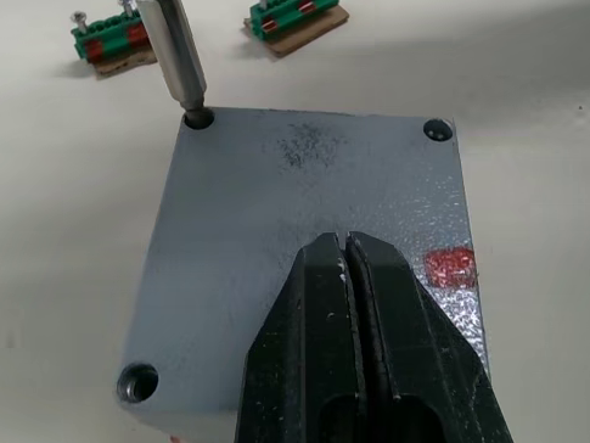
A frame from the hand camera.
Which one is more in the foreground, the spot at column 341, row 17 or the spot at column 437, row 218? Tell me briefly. The spot at column 437, row 218.
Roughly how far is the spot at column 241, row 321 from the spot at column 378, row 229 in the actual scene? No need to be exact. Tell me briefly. Approximately 4 centimeters.
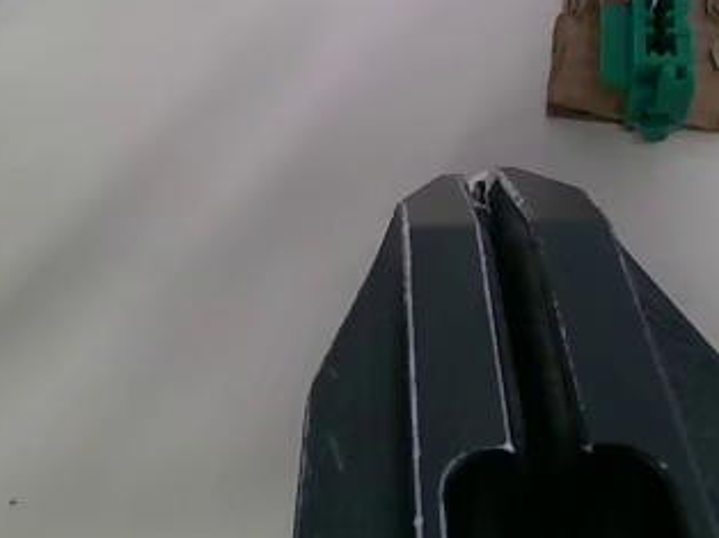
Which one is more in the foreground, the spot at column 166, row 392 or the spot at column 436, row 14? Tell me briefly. The spot at column 166, row 392.
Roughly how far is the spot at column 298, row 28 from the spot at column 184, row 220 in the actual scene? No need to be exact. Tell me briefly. Approximately 4 centimeters.
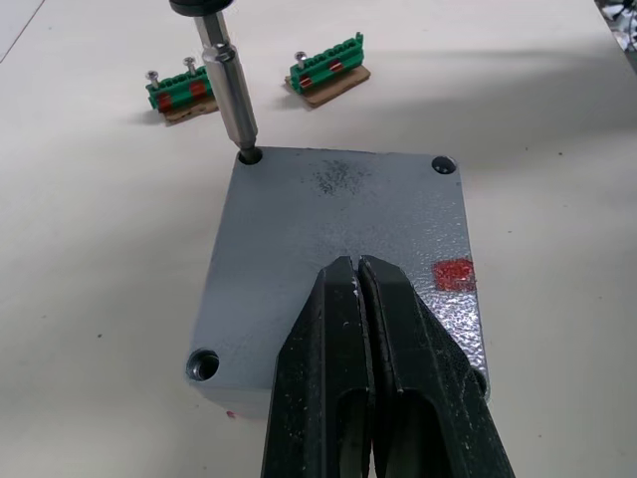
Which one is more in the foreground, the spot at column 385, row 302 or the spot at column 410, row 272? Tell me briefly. The spot at column 385, row 302.
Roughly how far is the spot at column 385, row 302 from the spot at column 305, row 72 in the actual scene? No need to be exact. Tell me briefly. Approximately 17 centimeters.
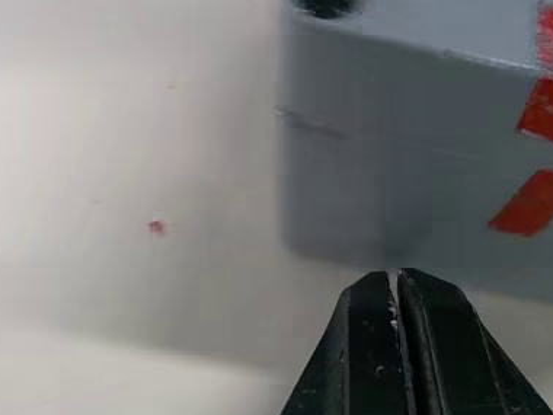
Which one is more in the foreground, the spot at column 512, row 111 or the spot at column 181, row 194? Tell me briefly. The spot at column 512, row 111.
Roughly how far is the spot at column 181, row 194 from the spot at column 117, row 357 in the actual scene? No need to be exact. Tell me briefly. Approximately 3 centimeters.
